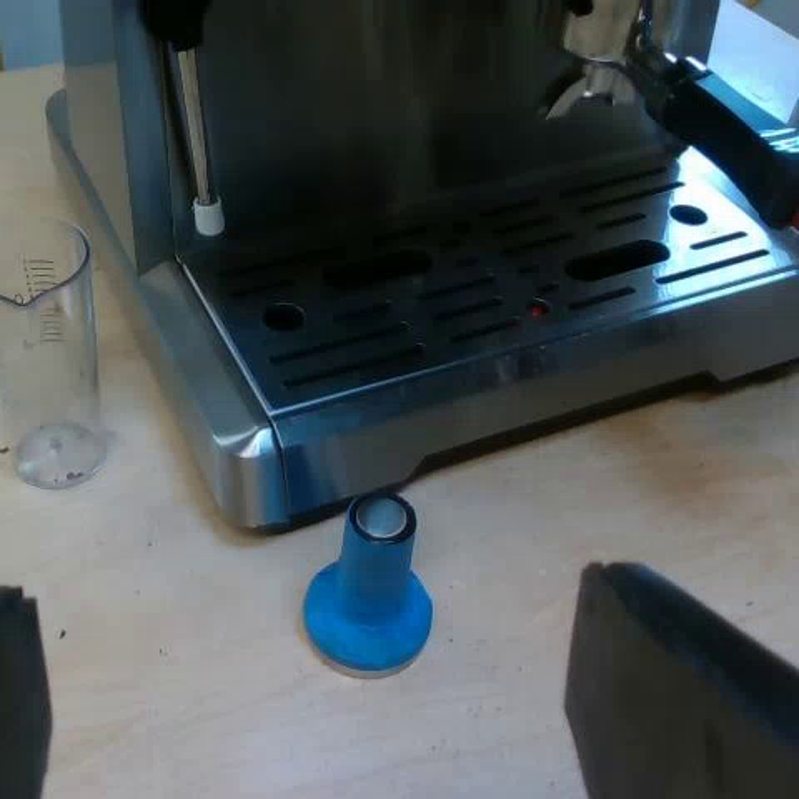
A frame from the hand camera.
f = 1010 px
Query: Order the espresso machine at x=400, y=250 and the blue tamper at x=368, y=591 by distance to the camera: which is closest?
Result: When the espresso machine at x=400, y=250 and the blue tamper at x=368, y=591 are compared by distance to the camera, the closer is the blue tamper.
